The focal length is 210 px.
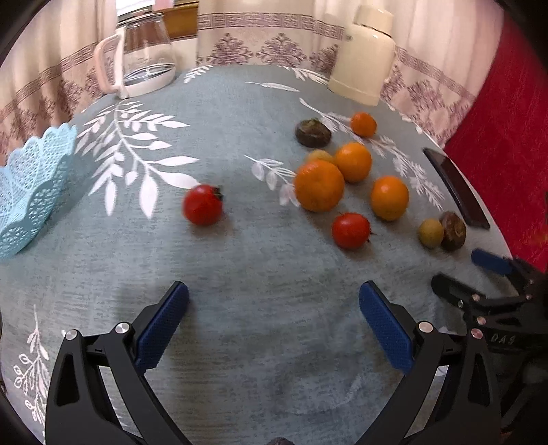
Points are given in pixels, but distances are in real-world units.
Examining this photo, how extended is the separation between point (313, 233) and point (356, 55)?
40.7cm

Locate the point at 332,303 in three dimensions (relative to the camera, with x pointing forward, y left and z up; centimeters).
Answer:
(11.8, -3.6, -4.8)

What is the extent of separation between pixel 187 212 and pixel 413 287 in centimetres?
17.4

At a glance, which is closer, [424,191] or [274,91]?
[424,191]

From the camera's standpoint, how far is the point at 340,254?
141 millimetres

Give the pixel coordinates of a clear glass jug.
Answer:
(144, 55)

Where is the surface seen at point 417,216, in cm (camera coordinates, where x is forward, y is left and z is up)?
(17.9, -15.0, 0.8)

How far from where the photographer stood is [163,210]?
0.15 metres

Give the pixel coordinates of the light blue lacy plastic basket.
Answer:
(31, 192)

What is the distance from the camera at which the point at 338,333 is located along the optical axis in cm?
10.7

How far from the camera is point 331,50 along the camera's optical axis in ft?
1.57

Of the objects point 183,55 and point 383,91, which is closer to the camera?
point 183,55

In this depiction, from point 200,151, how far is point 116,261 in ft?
0.44

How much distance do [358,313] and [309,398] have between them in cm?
6.0

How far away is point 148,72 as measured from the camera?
324 mm

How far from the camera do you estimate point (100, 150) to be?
193mm

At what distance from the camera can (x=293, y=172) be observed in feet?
0.63

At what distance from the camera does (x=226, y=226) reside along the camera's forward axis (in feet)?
0.48

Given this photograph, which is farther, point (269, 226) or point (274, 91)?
point (274, 91)
